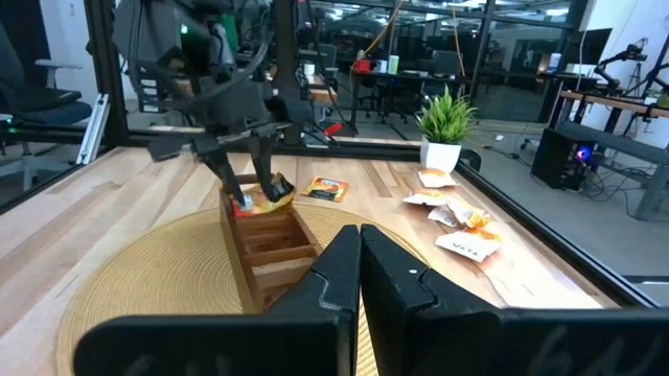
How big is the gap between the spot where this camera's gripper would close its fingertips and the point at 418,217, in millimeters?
410

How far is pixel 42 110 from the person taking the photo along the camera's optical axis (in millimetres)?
1374

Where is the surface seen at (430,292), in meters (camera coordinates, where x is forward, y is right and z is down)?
(0.064, 0.018, 0.020)

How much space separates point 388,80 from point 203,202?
367.1 centimetres

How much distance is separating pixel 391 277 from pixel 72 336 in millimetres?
297

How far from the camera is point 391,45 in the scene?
3.794m

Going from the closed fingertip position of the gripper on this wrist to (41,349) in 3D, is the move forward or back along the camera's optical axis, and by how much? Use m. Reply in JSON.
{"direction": "forward", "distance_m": 0.138}

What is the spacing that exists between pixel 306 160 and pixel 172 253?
1.272 feet

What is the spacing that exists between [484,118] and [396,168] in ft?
13.283

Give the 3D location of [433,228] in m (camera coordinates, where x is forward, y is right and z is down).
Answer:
(0.474, 0.139, 0.056)

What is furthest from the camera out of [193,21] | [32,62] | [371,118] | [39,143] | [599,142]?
[371,118]

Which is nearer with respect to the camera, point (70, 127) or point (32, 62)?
point (70, 127)

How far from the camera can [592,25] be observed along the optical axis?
3.506m

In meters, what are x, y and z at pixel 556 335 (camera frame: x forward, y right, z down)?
(0.034, 0.023, 0.015)

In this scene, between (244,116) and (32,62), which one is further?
(32,62)

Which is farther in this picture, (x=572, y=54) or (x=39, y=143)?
(x=572, y=54)

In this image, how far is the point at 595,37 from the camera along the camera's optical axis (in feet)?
10.930

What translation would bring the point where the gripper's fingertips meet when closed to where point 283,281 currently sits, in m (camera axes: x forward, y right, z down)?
(0.189, -0.054, 0.063)

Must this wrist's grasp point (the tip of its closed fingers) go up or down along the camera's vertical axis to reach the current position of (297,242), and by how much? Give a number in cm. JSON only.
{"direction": "down", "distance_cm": 3.9}

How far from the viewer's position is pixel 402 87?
3.880 m

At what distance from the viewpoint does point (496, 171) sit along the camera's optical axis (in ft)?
10.714

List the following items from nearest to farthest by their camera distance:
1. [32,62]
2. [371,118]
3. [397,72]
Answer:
[32,62], [397,72], [371,118]

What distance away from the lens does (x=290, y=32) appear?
59.3 centimetres

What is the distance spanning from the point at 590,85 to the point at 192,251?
4.115m

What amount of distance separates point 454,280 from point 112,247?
376mm

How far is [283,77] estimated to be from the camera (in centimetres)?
61.6

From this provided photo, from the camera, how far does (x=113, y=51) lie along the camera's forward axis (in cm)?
64.1
